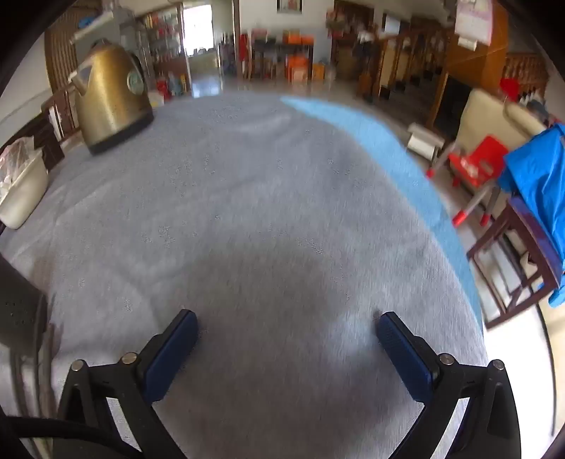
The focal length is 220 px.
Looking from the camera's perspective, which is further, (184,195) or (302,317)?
(184,195)

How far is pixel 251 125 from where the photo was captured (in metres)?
0.225

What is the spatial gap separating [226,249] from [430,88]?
2.684 meters

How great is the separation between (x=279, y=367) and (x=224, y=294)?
0.051 m

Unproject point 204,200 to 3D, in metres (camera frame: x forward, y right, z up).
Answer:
(0.159, -0.063, 0.038)

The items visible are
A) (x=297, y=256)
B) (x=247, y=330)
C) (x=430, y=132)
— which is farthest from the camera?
(x=430, y=132)

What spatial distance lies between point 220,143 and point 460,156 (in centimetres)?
129.6

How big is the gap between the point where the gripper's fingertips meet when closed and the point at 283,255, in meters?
0.032

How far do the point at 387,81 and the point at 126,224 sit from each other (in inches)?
117.24

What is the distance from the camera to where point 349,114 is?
0.736ft

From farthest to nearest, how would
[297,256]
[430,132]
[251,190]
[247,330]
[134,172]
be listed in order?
[430,132], [134,172], [251,190], [297,256], [247,330]

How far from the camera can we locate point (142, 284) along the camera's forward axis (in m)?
0.122

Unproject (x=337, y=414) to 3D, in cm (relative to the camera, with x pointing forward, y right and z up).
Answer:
(8.2, 2.6, -8.2)

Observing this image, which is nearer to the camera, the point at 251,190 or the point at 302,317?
the point at 302,317

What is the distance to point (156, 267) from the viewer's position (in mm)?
129

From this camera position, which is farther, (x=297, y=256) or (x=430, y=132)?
(x=430, y=132)

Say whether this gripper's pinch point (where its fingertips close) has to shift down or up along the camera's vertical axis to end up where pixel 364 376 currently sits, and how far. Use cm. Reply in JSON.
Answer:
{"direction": "down", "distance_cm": 2.8}

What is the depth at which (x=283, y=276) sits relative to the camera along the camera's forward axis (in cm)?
12.4

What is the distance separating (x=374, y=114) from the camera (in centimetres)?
160.6

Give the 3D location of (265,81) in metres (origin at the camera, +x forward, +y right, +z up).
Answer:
(2.171, -0.260, 2.159)

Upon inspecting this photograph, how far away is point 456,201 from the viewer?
102.8 cm

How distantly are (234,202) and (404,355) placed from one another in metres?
0.146

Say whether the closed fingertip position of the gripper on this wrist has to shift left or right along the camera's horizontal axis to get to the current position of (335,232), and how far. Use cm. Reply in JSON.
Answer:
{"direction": "right", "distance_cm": 3.2}

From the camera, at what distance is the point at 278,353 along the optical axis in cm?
10.1

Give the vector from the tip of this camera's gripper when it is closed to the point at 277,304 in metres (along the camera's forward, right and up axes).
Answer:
(-0.014, -0.005, 0.006)

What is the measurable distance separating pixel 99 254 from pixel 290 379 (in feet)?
0.576

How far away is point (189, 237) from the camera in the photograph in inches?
5.53
